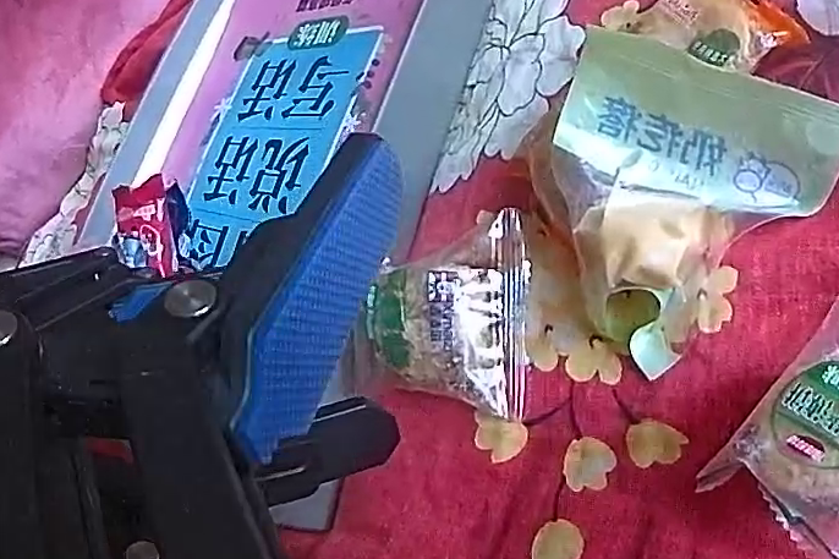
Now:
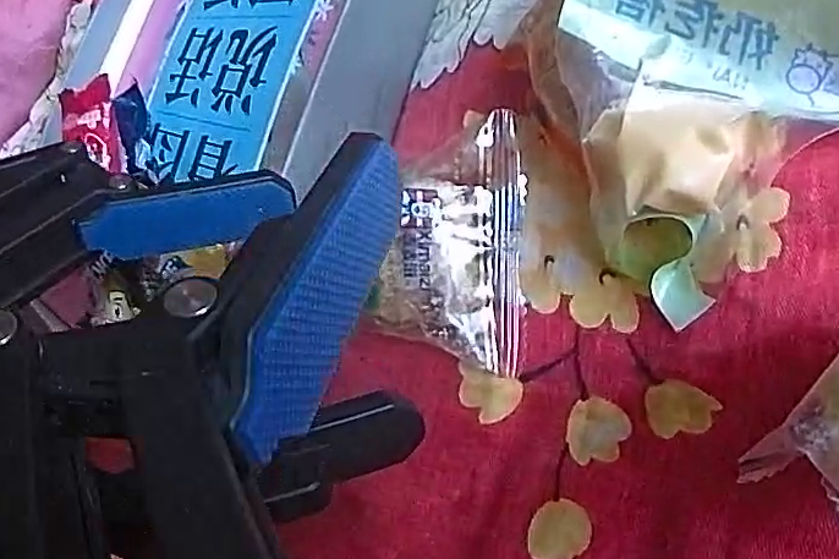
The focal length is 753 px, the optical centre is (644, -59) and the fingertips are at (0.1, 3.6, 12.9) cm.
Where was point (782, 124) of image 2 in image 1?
[729, 216]
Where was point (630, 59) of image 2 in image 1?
[610, 168]
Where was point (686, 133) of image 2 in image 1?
[651, 223]
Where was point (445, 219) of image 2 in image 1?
[464, 295]
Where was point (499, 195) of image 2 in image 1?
[508, 276]
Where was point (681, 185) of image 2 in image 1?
[649, 263]
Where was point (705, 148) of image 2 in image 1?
[666, 234]
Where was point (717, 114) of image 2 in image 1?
[676, 209]
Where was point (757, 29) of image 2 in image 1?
[710, 143]
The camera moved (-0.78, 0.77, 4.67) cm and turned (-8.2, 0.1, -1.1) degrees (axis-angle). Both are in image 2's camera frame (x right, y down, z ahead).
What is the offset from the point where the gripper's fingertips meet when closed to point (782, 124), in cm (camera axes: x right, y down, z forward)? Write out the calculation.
In image 1: (729, 216)
Lens distortion: small
With the camera's turn undone = (729, 216) rotated by (8.2, -0.1, 1.1) degrees = (720, 101)
Parallax in x = 720 - 782 = -62 px
Pixels from centre = 720 - 644 = 76 px
Depth = (focal length · move right - pixels from centre · move ahead) / parallax = (753 · (-0.78) - 76 · 4.67) / (-62) = (-587.34 - 354.92) / (-62) = -942.26 / (-62) = 15.2 cm
Right of the camera ≈ 2.9 cm
Down from the camera ≈ 3.8 cm
From the fingertips = (right, down, depth) - fingertips = (2.9, 3.8, 15.2) - (0.1, 3.6, 12.9) = (2.8, 0.2, 2.3) cm
Between the fingers? no
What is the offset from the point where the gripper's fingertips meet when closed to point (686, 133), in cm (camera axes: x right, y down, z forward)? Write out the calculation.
In image 1: (651, 223)
Lens distortion: small
With the camera's turn undone = (651, 223) rotated by (8.2, -0.1, 1.1) degrees = (645, 106)
Parallax in x = 645 - 686 = -41 px
Pixels from centre = 645 - 644 = 1 px
Depth = (focal length · move right - pixels from centre · move ahead) / parallax = (753 · (-0.78) - 1 · 4.67) / (-41) = (-587.34 - 4.67) / (-41) = -592.01 / (-41) = 14.4 cm
Right of the camera = (x - centre x) · depth / focal length = (686 - 644) · 14.4 / 753 = 0.8 cm
Down from the camera = (y - centre y) · depth / focal length = (133 - (-59)) · 14.4 / 753 = 3.7 cm
From the fingertips = (right, down, depth) - fingertips = (0.8, 3.7, 14.4) - (0.1, 3.6, 12.9) = (0.7, 0.1, 1.5) cm
Between the fingers? maybe
